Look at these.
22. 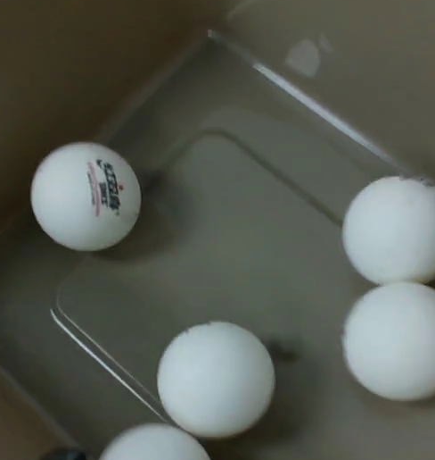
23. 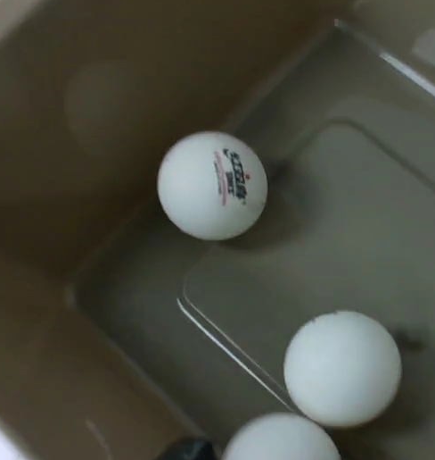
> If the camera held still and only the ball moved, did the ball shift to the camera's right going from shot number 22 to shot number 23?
Yes
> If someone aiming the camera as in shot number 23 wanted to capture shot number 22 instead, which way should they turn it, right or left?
Right
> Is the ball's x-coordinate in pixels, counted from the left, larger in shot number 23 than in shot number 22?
Yes
